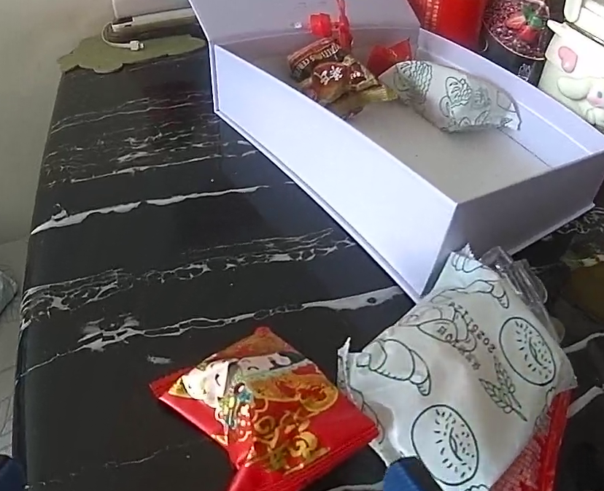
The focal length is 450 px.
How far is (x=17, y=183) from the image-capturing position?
60.1 cm

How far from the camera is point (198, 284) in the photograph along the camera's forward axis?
21.0 centimetres

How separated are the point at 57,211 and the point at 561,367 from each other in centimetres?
27.4

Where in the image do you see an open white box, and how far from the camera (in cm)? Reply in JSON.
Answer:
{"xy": [424, 180], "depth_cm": 18.7}

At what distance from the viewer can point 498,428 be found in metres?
0.133

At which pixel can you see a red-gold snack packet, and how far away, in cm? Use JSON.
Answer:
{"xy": [264, 421], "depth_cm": 13.0}

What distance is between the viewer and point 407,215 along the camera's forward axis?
0.203 metres

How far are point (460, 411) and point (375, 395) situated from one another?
3.0cm

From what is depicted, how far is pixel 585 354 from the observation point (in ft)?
0.674

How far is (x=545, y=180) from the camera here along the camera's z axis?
0.718 ft

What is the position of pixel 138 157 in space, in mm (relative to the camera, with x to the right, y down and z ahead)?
(-109, -63, 290)

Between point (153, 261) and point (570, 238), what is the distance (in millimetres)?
273

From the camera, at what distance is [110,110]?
1.133 feet

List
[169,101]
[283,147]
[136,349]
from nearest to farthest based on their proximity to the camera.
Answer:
[136,349] < [283,147] < [169,101]

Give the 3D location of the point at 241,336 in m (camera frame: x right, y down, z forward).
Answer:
(-0.026, 0.039, 0.191)

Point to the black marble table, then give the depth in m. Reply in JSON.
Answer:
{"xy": [147, 238], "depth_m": 0.231}

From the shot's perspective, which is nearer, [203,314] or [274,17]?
[203,314]

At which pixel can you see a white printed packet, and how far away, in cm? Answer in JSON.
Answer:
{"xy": [454, 96], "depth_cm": 32.0}

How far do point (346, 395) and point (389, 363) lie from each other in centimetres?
1.9

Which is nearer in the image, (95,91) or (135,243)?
(135,243)

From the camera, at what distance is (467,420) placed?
0.440 ft
